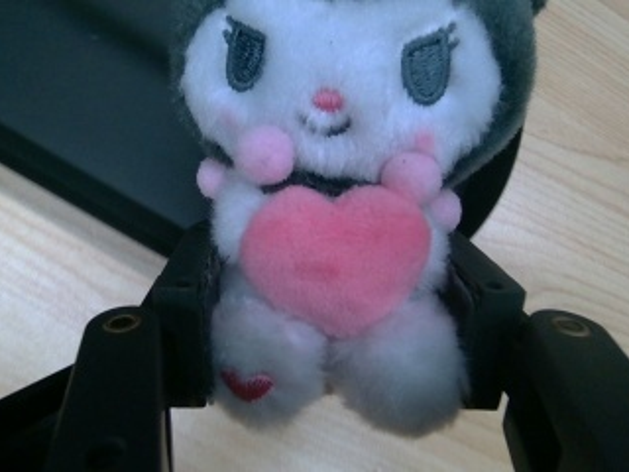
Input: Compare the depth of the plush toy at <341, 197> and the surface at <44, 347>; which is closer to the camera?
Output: The plush toy at <341, 197>
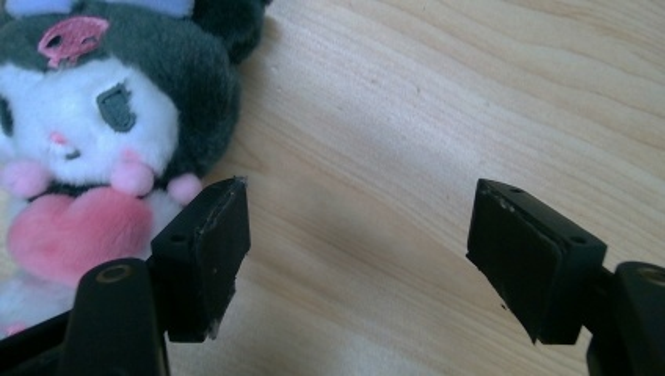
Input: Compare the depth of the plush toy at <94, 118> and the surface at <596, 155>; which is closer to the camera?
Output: The plush toy at <94, 118>
